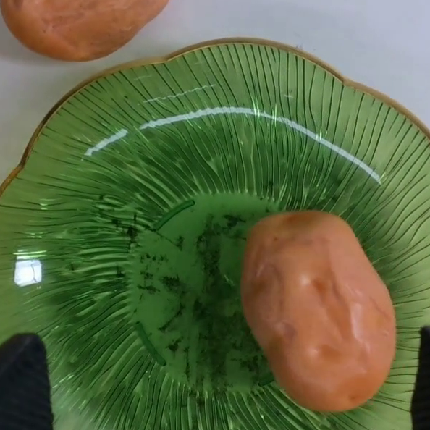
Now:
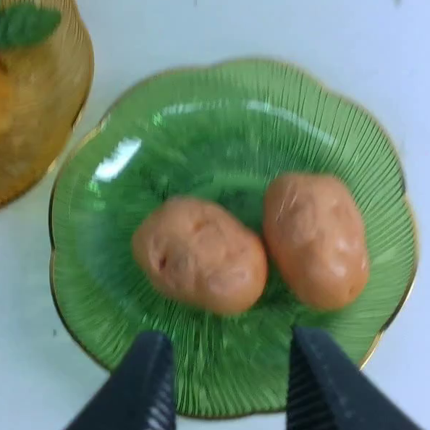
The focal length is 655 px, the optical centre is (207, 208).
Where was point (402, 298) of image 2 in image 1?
out of view
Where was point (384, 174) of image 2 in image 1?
out of view
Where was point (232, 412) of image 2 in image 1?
out of view
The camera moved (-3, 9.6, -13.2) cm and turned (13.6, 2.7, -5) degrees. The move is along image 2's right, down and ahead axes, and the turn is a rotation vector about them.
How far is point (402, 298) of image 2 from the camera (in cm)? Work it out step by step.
Match in image 1: out of view, so can't triangulate
Depth ~ 40.2 cm
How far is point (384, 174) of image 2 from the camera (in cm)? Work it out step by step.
Match in image 1: out of view, so can't triangulate
Depth ~ 43.3 cm
